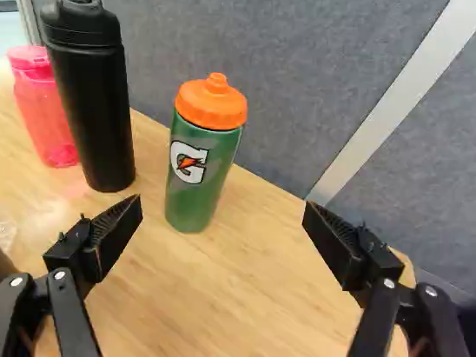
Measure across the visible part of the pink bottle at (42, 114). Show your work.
Physical size ≈ 17.4 cm
Opposite edges: (22, 46), (58, 167)
Size in the image = √((58 − 22)² + (167 − 46)²) = 126 px
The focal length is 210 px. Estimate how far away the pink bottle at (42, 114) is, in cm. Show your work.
Distance = focal length × physical size ÷ size in the image = 210 × 17.4 ÷ 126 = 29.0 cm
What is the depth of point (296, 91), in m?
0.340
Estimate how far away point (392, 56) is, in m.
0.264
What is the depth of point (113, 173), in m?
0.300
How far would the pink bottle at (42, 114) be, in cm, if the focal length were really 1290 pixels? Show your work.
Distance = focal length × physical size ÷ size in the image = 1290 × 17.4 ÷ 126 = 178.1 cm
